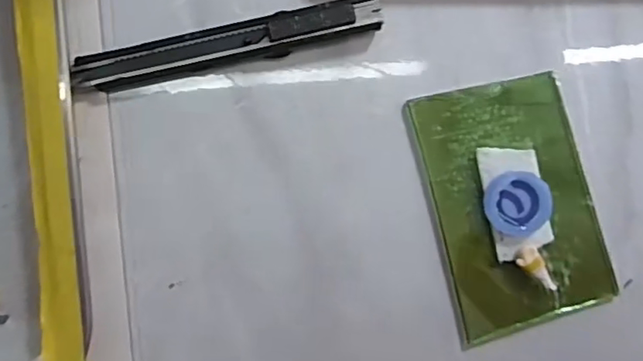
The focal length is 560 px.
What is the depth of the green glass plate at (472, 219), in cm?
23.5
